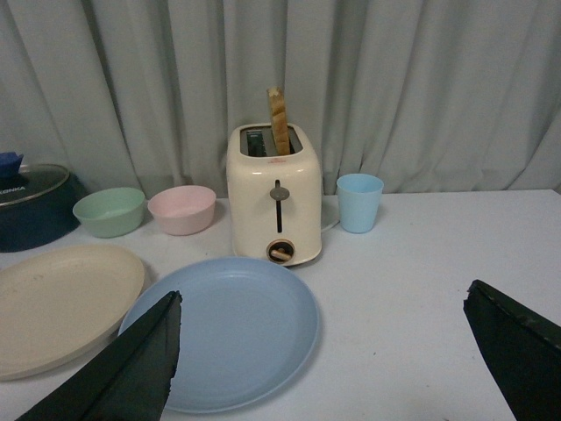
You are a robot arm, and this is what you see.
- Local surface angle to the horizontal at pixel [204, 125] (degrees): 85
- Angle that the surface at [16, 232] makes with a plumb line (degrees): 9
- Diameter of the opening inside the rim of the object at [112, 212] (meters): 0.103
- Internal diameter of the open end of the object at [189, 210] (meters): 0.100
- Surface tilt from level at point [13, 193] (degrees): 3
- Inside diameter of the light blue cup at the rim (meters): 0.066
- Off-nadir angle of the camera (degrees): 60
